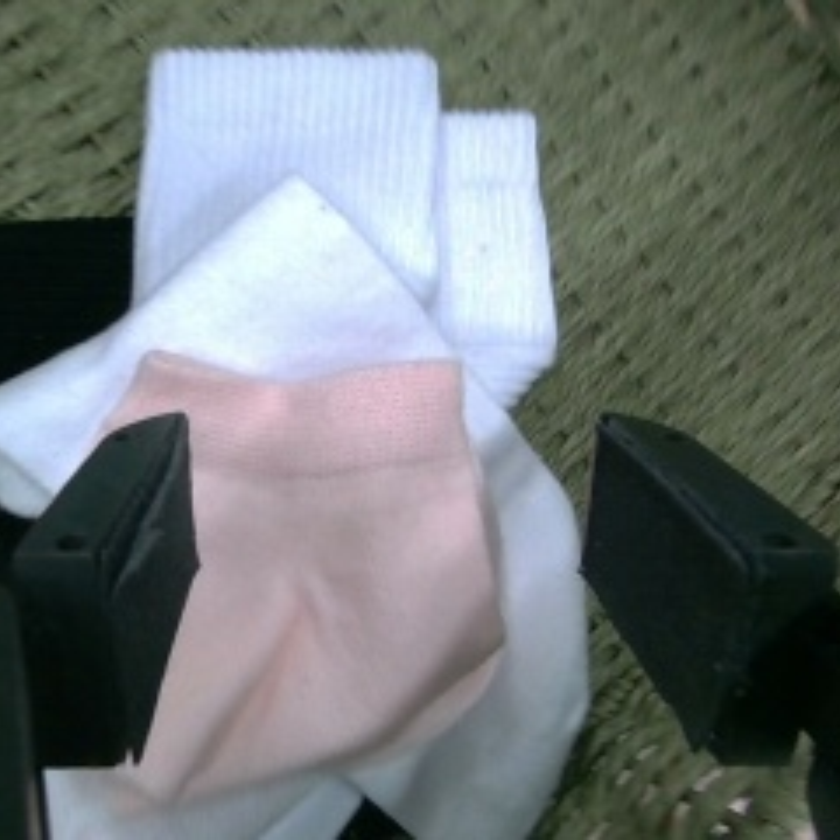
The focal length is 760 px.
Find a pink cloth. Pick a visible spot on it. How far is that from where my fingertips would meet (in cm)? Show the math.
Where the fingertips would meet: at (383, 470), depth ≈ 11.4 cm
Pink cloth: at (341, 631), depth ≈ 13.6 cm
Ahead = object depth - fingertip depth = 13.6 - 11.4 = 2.2 cm
Right of the fingertips ≈ -0.6 cm
Down from the fingertips ≈ 3.0 cm
Distance = √(ahead² + right² + down²) = √(2.2² + (-0.6)² + 3.0²) = 3.8 cm
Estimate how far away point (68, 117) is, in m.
0.188
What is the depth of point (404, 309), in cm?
15.8
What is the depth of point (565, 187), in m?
0.207
